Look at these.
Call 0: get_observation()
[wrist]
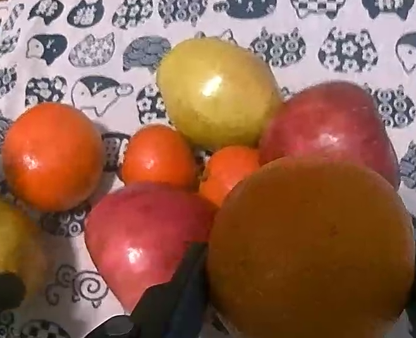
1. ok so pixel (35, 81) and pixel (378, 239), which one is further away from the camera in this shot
pixel (35, 81)
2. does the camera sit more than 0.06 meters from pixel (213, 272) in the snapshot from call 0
yep
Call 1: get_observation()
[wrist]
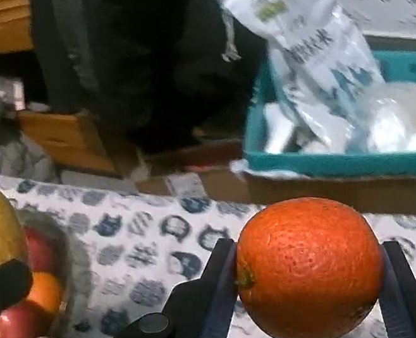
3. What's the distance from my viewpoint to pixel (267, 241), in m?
0.103 meters
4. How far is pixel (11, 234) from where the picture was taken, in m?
0.169 meters
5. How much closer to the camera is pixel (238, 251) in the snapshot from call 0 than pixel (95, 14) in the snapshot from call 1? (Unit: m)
0.489 meters
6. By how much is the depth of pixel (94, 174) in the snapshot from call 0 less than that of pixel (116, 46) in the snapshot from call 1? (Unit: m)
0.399 meters
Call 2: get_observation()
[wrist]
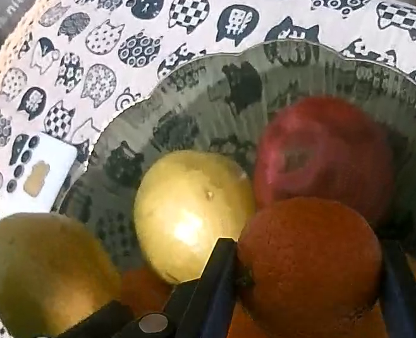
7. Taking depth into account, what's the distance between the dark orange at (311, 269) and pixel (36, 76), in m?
0.370 meters
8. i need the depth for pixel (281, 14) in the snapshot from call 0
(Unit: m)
0.272 meters
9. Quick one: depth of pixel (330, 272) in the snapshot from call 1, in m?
0.094 meters
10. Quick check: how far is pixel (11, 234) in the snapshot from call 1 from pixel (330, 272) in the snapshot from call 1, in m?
0.148 meters
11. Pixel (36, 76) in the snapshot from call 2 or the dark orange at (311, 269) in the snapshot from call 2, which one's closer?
the dark orange at (311, 269) in the snapshot from call 2
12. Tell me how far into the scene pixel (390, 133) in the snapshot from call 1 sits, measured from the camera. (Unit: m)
0.536 meters
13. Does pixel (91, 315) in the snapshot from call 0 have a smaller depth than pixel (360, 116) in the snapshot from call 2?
nope
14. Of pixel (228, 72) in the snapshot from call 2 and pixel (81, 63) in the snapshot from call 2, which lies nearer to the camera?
pixel (228, 72) in the snapshot from call 2
